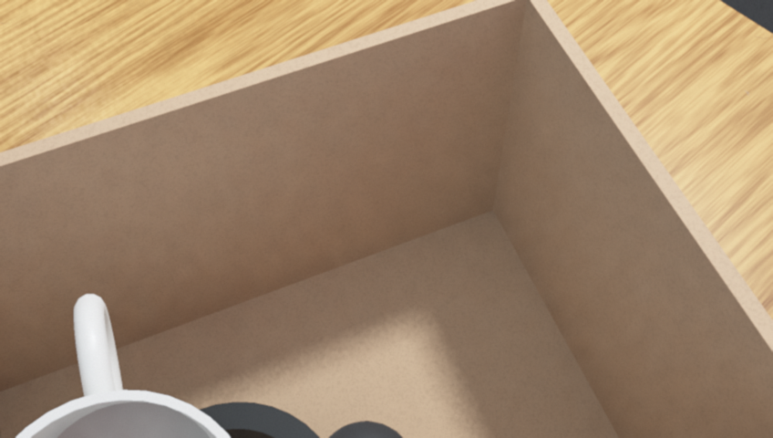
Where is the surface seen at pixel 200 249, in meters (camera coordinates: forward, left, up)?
(0.387, 0.089, -0.015)

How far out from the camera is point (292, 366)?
42.6cm

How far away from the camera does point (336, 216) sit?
41.0cm

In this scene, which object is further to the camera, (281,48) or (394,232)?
(281,48)

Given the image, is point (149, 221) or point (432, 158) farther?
point (432, 158)

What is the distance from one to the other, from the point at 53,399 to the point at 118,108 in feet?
0.64

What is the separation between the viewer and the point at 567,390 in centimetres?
41.5

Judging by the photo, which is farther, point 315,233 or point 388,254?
point 388,254

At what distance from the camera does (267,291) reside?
0.45 metres

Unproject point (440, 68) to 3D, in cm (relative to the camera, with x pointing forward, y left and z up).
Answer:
(34.5, -2.3, 6.4)

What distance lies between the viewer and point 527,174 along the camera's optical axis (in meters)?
0.40

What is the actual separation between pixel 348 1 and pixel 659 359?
0.34m

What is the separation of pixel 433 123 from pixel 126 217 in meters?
0.14

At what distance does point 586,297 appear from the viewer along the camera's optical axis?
379 mm

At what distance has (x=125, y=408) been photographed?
33.5 centimetres

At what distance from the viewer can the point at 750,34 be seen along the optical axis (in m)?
0.54

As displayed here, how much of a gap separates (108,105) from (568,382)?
0.33 m
